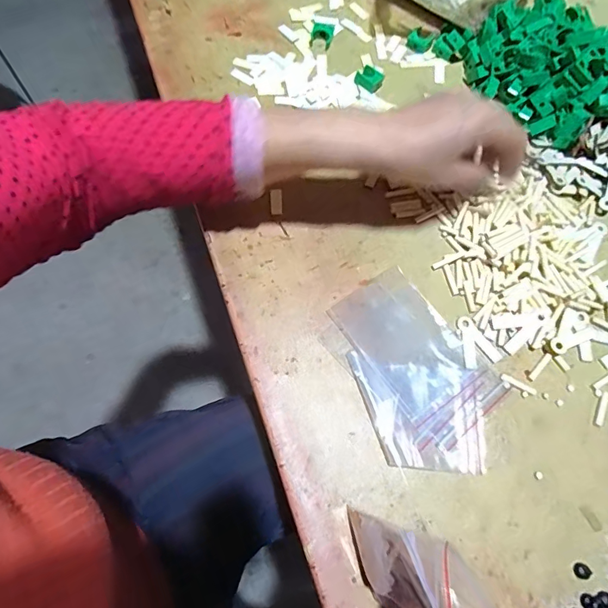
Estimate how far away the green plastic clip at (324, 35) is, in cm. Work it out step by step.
Edges: (330, 23), (325, 48)
Real size: about 2.9 cm
Size in pixels = sqrt((330 - 325)^2 + (48 - 23)^2) = 25 px
Focal length: about 420 px
Depth = focal length * real size / size in pixels = 420 * 2.9 / 25 = 48.7 cm
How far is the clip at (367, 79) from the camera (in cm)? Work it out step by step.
Edges: (356, 71), (381, 86)
Real size: about 3.1 cm
Size in pixels = sqrt((381 - 356)^2 + (86 - 71)^2) = 29 px
Depth = focal length * real size / size in pixels = 420 * 3.1 / 29 = 44.9 cm
